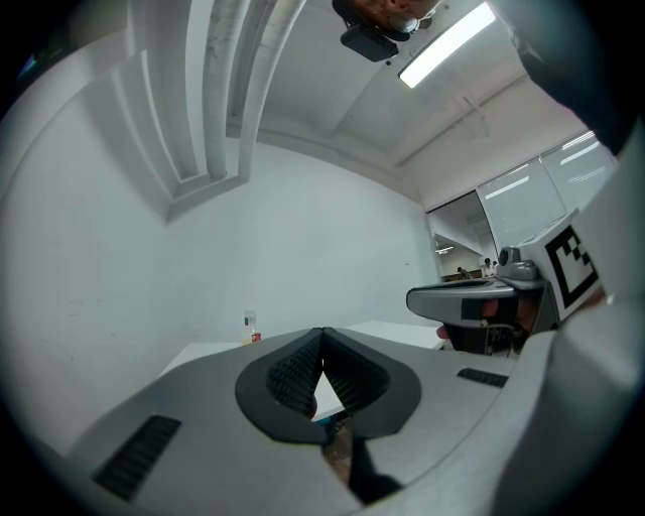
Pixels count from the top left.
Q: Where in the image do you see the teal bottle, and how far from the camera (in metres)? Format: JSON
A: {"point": null, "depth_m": null}
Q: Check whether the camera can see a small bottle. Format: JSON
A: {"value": true}
